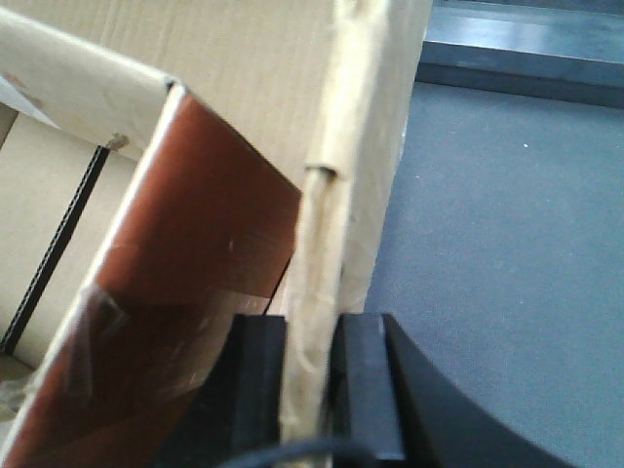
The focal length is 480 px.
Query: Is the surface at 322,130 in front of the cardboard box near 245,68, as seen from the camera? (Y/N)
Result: Y
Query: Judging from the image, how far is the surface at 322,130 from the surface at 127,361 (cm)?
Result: 8.0 cm
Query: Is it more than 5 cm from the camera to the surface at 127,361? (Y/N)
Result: Y
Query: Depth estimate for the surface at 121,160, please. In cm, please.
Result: 29.3 cm
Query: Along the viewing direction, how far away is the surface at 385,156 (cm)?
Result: 13.9 cm
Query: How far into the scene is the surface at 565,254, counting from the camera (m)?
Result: 0.606 m
